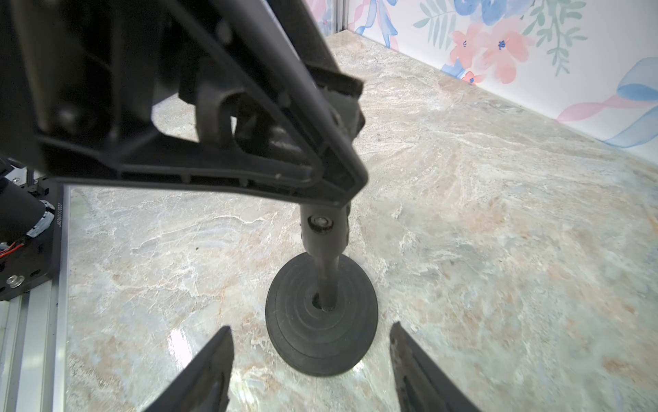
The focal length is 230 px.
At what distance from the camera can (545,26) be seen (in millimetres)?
369

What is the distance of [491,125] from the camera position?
388 mm

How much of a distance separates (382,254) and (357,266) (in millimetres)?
34

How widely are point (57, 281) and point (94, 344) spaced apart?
0.108 meters

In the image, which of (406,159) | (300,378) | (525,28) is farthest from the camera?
(525,28)

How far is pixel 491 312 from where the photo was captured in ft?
0.752

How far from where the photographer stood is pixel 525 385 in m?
0.196

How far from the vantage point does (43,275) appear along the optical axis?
0.896ft

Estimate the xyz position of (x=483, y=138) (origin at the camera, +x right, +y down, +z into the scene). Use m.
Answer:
(0.274, -0.102, 0.373)

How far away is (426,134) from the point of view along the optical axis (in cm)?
38.7

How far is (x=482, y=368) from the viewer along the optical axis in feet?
0.671

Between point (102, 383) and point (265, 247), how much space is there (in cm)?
18.8

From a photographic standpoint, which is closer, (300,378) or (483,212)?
(300,378)

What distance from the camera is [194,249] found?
0.291 m

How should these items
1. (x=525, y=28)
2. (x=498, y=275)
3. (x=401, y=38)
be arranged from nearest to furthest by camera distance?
1. (x=498, y=275)
2. (x=525, y=28)
3. (x=401, y=38)

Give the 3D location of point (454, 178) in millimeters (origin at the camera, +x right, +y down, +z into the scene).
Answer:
(200, -38, 329)

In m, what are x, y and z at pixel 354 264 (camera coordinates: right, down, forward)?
(0.046, 0.062, 0.262)

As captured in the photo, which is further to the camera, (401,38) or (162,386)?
(401,38)

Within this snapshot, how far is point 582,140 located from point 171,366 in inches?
24.17

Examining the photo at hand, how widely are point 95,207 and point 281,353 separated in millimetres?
345

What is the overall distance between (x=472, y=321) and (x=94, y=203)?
1.689ft

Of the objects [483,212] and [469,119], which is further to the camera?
[469,119]

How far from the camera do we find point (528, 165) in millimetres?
334
